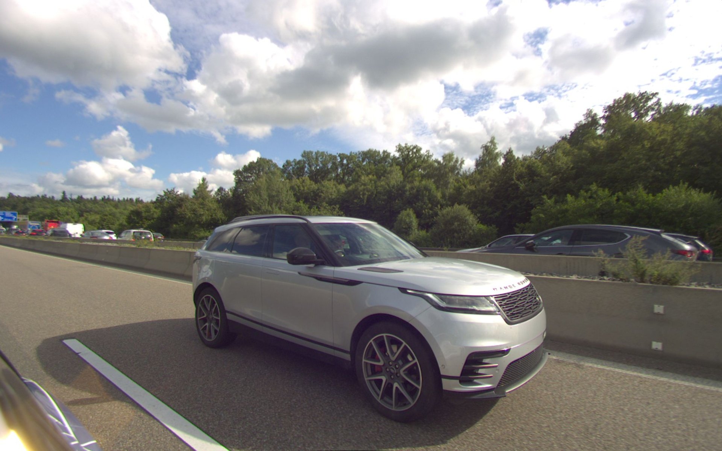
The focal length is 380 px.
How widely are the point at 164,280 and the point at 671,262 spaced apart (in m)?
12.3

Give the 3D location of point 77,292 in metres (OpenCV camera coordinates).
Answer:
(-6.94, 1.66, 9.36)

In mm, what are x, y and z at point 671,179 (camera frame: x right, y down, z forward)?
(28459, -3912, 33749)

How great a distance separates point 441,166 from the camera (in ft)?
187

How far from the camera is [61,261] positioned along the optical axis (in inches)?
788

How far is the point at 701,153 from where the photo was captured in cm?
3252

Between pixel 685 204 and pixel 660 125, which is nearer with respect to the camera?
pixel 685 204

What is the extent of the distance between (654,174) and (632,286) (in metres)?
37.4

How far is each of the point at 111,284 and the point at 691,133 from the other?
1700 inches

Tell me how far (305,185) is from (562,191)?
46.5 meters

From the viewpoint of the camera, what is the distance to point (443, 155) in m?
58.2

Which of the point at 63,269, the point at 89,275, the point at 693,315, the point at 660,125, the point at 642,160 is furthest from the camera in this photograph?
the point at 660,125

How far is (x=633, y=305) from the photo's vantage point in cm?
456

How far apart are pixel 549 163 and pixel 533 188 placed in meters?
9.34

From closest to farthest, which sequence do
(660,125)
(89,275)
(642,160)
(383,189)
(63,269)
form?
(89,275) < (63,269) < (642,160) < (660,125) < (383,189)

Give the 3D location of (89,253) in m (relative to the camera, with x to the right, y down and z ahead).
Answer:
(-14.39, 1.55, 20.31)

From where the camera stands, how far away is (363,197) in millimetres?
62260

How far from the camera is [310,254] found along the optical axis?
16.6 ft

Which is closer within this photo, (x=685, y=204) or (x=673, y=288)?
(x=673, y=288)

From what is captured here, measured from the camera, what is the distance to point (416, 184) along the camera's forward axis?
55075 mm

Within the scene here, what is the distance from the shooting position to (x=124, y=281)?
38.0 ft

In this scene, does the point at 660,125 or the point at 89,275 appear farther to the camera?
the point at 660,125

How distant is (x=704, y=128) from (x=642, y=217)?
11959mm
